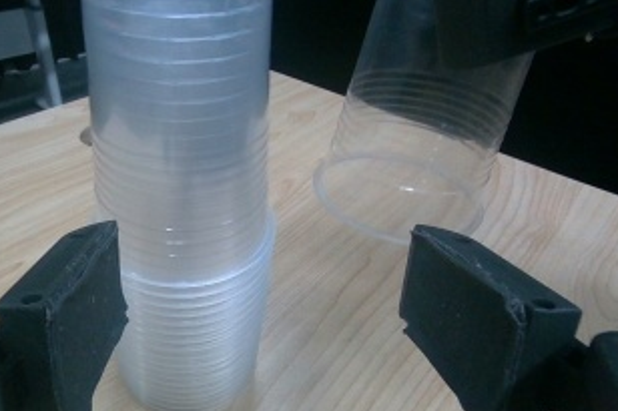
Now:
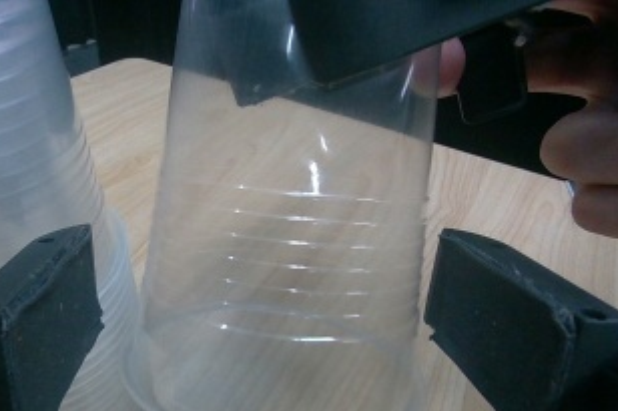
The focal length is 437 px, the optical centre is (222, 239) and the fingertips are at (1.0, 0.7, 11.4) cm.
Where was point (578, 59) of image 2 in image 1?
out of view
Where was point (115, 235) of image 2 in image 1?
[267, 221]
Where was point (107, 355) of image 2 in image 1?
[230, 324]
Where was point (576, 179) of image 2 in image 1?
out of view
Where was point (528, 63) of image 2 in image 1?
out of view
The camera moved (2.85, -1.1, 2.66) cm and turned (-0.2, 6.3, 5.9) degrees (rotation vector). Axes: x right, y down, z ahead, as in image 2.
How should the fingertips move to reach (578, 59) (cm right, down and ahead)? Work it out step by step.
In image 1: out of view, so can't triangulate
Depth ≈ 11.4 cm
Right of the camera ≈ 9.4 cm
Down from the camera ≈ -4.8 cm
From the fingertips = (right, down, depth) − fingertips = (9.4, -4.8, 11.4) − (1.0, 0.7, 11.4) = (8.4, -5.5, 0.0) cm
Is that point where the fingertips would close? no
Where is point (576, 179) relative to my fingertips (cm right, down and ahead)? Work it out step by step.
In image 1: out of view, so can't triangulate
Depth ≈ 10.7 cm
Right of the camera = (x − centre x) × depth ÷ focal length = (576 − 222) × 10.7 ÷ 437 = 8.7 cm
Down from the camera = (y − centre y) × depth ÷ focal length = (179 − 239) × 10.7 ÷ 437 = -1.5 cm
From the fingertips = (right, down, depth) − fingertips = (8.7, -1.5, 10.7) − (1.0, 0.7, 11.4) = (7.7, -2.2, -0.7) cm
Is that point where the fingertips would close? no
